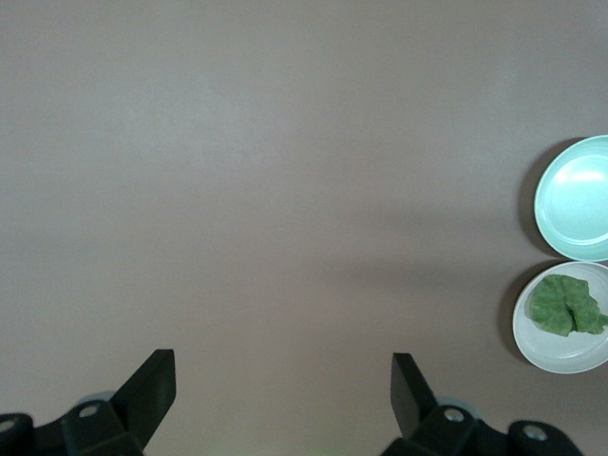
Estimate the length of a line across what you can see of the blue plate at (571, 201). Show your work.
Physical size ~ 17.6 cm
Opposite edges: (571, 146), (571, 257)
Size in the image = 257 - 146 = 111 px
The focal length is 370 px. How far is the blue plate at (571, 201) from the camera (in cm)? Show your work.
Distance from the camera = focal length * physical size / size in the image = 370 * 17.6 / 111 = 58.7 cm
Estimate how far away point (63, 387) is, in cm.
67.1
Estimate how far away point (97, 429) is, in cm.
9.9
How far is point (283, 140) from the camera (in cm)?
58.6
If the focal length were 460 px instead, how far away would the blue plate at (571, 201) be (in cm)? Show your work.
Distance from the camera = focal length * physical size / size in the image = 460 * 17.6 / 111 = 72.9 cm
